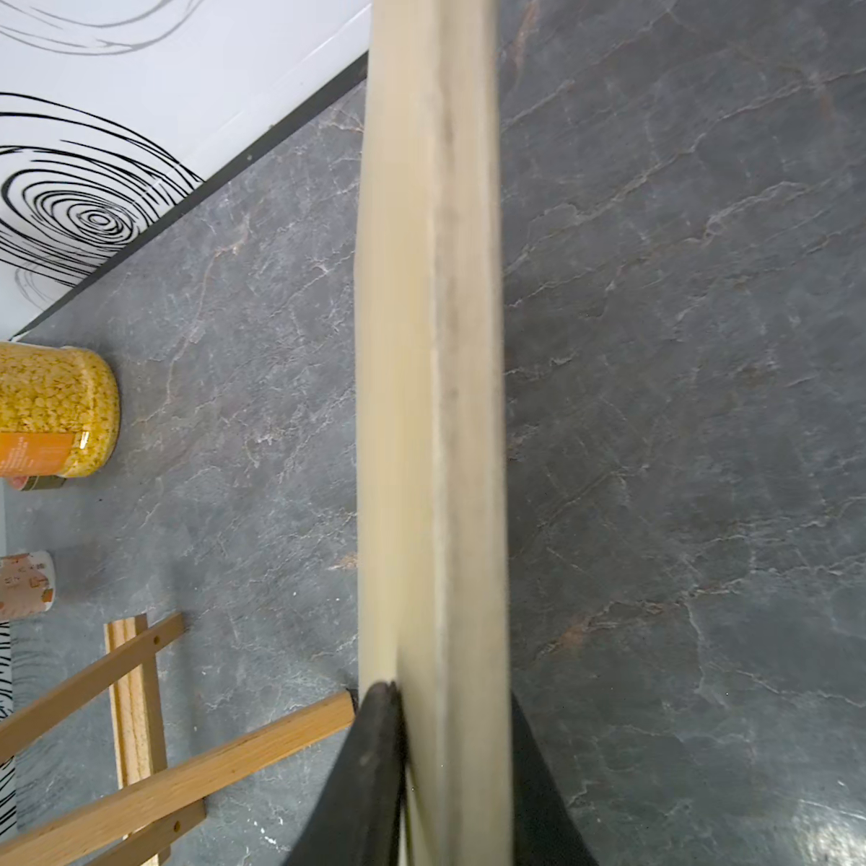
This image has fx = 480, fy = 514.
Input: distance from camera to the easel at [154, 807]? Measure in centimeters. No need to be exact.
Output: 28 cm
Input: Lateral offset, tool tip to the easel at [154, 807]? Measure in centimeters. No need to be exact.
Output: 17 cm left
Input: In image space from the wrist cam, does the gripper go up or down toward the easel at [154, 807]?
Output: Down
